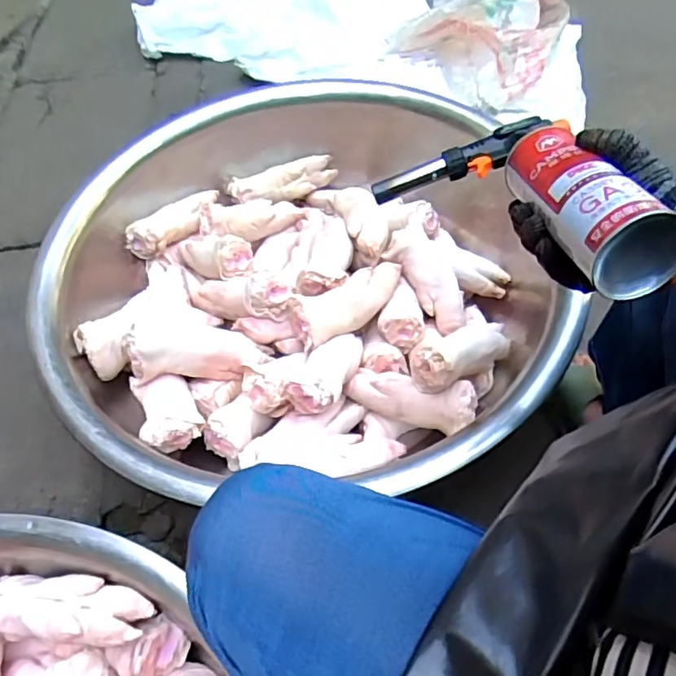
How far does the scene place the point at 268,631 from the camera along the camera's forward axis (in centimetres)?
29.8

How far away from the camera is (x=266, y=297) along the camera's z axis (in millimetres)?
730

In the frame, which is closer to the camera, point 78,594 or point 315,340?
point 78,594

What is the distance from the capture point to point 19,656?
581mm

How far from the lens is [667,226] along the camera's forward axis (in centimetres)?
34.9

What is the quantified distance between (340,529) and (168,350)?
416 mm

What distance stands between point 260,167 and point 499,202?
17.48 inches

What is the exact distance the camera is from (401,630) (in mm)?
300

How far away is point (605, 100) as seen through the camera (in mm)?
1347

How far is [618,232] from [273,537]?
11.05 inches

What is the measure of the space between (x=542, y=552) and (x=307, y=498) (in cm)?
13.4

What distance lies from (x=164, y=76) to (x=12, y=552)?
47.68 inches

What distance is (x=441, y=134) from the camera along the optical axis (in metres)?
0.959

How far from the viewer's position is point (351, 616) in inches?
11.79

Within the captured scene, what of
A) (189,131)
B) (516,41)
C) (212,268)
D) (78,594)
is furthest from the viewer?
(516,41)

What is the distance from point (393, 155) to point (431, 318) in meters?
0.360

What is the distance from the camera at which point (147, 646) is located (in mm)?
523

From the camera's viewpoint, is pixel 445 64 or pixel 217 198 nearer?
pixel 217 198

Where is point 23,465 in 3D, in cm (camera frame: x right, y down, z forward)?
(-44.7, 18.1, 79.2)

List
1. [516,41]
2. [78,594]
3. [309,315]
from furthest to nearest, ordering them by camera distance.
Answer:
1. [516,41]
2. [309,315]
3. [78,594]

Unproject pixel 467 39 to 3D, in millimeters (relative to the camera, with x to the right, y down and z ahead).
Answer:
(308, -711, 1330)

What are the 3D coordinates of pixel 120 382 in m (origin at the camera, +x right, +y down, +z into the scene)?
(-0.290, 0.059, 0.743)
